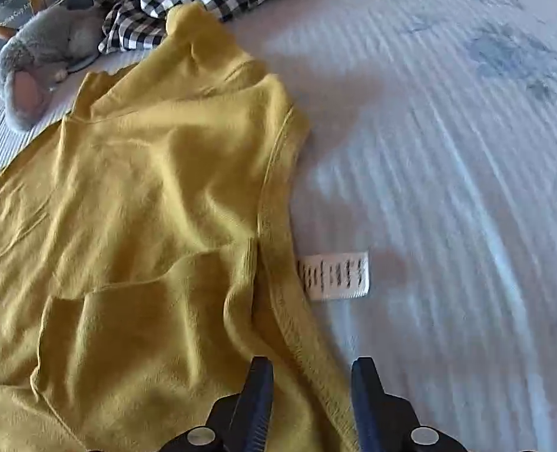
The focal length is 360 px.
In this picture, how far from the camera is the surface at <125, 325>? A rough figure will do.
About 170 mm.
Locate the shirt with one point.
<123, 240>
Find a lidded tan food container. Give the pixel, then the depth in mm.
I don't see the lidded tan food container anywhere in the frame.
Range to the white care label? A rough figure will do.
171 mm from the camera.
